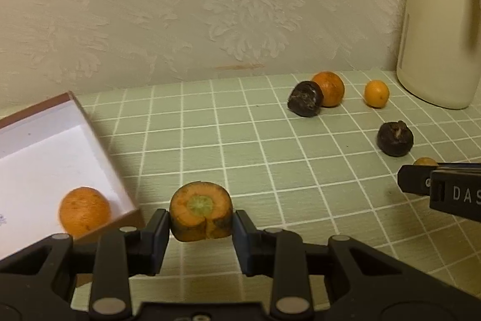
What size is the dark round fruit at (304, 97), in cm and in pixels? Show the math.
Physical span ≈ 3.7 cm
Edge pixels: (290, 93), (322, 103)
Apparent span = √((322 − 290)² + (103 − 93)²) = 34 px
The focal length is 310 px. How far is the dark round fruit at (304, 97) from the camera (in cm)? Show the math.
Distance from the camera = focal length × physical span / apparent span = 310 × 3.7 / 34 = 33.7 cm
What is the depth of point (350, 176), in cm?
25.2
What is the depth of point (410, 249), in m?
0.182
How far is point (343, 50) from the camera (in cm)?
42.3
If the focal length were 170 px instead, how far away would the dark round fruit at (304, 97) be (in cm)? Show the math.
Distance from the camera = focal length × physical span / apparent span = 170 × 3.7 / 34 = 18.5 cm
